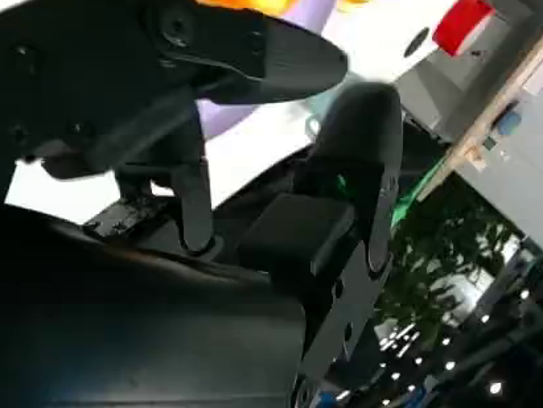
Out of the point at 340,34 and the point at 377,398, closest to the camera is the point at 340,34.
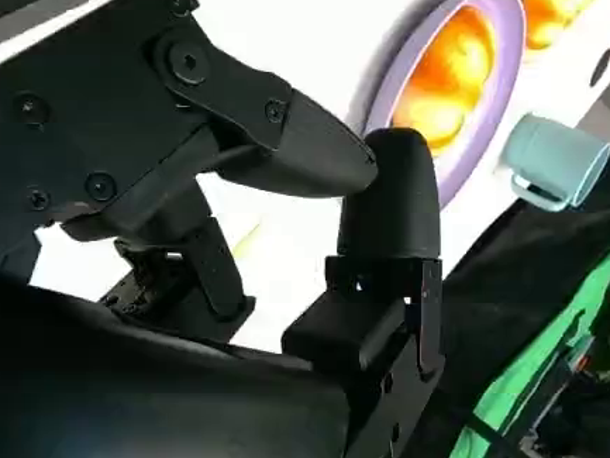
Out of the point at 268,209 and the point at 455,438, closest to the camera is the point at 268,209.
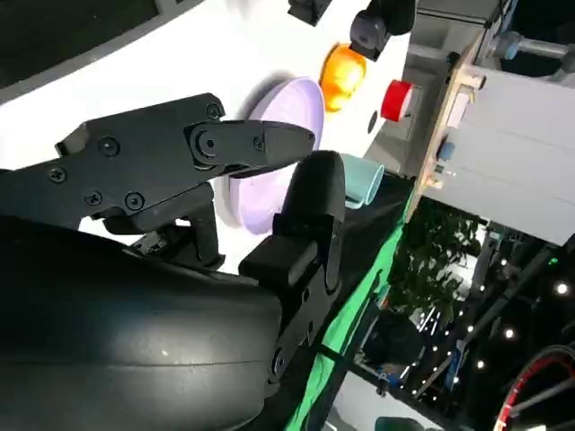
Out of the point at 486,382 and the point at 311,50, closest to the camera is the point at 311,50.
